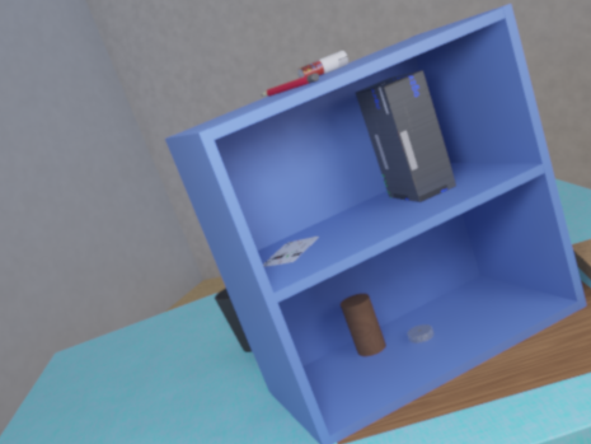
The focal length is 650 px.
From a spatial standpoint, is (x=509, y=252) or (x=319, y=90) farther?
(x=509, y=252)

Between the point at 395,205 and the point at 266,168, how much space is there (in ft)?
0.637

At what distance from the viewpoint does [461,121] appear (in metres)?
0.996

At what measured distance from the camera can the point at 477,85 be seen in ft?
3.063

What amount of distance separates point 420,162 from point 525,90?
0.153 metres

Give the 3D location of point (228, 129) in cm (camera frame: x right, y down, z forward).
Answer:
(-7.5, -10.2, 72.2)

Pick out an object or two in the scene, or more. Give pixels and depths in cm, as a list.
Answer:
- card (290, 252): 89.6 cm
- battery (324, 65): 93.3 cm

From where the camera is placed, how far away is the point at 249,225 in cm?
96.3

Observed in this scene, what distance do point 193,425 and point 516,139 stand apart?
620 millimetres

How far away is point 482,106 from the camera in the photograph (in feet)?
3.088

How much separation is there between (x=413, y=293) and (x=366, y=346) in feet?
0.502

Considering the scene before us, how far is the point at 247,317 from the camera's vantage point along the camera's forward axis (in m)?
0.905

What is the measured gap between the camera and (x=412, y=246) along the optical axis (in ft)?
3.500

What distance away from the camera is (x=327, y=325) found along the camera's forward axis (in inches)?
40.35

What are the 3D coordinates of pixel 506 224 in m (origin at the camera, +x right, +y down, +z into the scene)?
(0.312, 0.005, 0.999)

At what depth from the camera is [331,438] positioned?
806 millimetres
